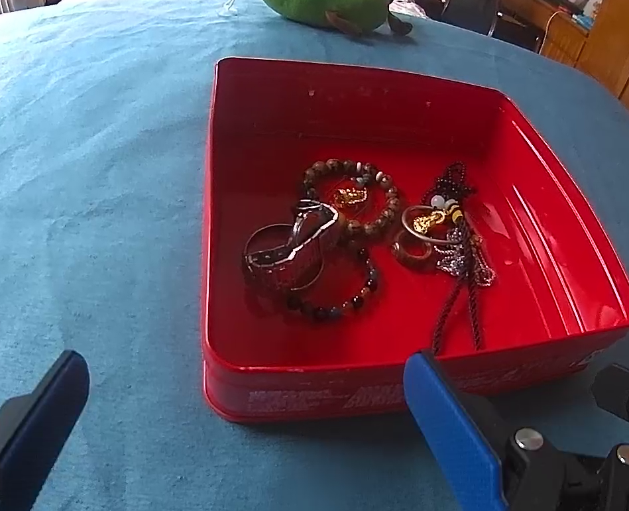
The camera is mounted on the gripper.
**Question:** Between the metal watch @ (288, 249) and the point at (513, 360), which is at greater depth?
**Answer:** metal watch @ (288, 249)

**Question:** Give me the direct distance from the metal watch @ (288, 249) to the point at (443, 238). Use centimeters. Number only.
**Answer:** 12.1

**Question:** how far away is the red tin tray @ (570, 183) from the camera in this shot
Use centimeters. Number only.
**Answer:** 25.1

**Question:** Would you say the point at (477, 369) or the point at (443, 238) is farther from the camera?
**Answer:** point at (443, 238)

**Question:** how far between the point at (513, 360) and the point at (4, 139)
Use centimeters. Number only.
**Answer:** 39.2

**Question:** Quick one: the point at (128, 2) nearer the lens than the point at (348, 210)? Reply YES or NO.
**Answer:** NO.

